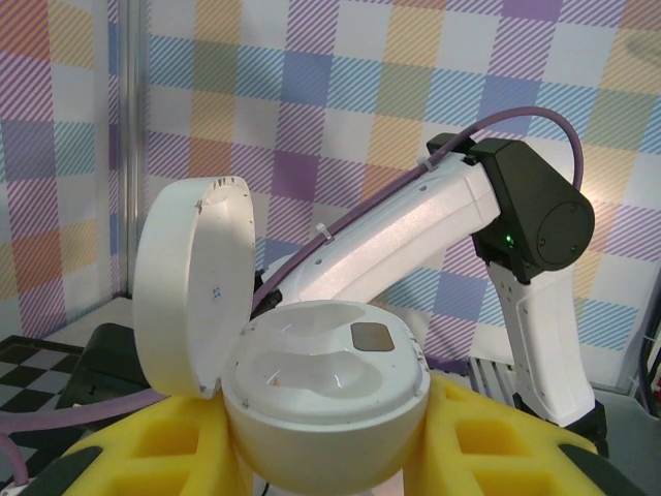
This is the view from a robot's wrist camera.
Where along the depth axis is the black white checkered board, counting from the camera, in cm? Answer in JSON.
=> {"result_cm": 51.5}
